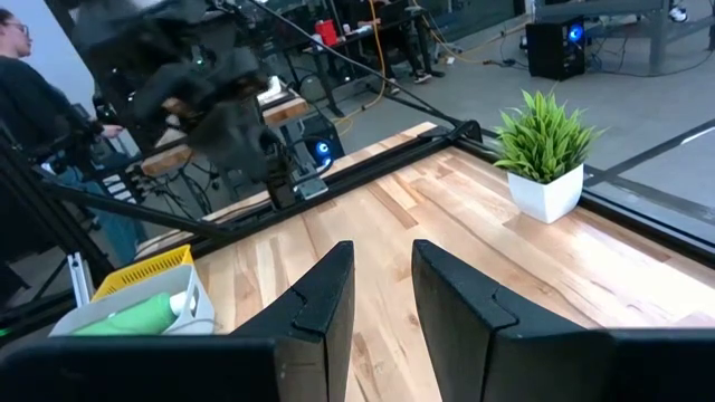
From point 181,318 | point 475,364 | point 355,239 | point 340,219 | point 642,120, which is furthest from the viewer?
point 642,120

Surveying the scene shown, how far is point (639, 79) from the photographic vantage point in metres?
3.184

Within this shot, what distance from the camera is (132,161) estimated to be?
166.2 cm

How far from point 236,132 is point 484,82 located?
14.712 ft

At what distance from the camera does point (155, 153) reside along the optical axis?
166.1cm

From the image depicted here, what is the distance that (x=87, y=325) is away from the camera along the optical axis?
471 millimetres

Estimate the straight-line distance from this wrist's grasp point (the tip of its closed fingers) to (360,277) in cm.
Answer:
41.8

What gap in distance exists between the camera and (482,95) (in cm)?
390.9

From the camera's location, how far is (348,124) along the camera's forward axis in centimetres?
432.0

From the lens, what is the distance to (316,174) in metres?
0.817

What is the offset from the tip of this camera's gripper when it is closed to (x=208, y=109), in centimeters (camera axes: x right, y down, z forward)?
(-15.6, -10.9, 25.0)

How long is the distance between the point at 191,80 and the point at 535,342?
0.363 meters

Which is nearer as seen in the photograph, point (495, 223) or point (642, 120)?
point (495, 223)

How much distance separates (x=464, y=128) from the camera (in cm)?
78.9

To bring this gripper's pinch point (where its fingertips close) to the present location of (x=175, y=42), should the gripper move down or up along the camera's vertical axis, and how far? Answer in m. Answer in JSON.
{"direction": "up", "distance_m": 0.178}

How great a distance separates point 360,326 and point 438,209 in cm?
25.4

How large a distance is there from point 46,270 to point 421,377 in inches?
147.99

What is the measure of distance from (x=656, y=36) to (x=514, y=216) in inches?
151.33

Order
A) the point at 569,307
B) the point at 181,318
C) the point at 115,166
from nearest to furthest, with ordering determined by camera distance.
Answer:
the point at 569,307, the point at 181,318, the point at 115,166

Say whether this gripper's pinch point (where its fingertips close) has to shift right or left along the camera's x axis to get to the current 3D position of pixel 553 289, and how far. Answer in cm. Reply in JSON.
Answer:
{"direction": "right", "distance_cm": 21.2}

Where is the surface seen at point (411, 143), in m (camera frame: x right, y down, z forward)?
(0.132, -0.134, 0.851)

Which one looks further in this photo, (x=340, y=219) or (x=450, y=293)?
(x=340, y=219)

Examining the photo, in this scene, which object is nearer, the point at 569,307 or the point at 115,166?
the point at 569,307

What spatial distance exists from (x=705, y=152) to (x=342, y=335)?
2.877 m

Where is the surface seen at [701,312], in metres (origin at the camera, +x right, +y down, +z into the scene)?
(0.323, 0.104, 0.335)

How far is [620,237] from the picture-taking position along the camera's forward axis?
1.435ft

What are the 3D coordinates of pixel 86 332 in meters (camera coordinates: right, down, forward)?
(-0.335, 0.164, 0.449)
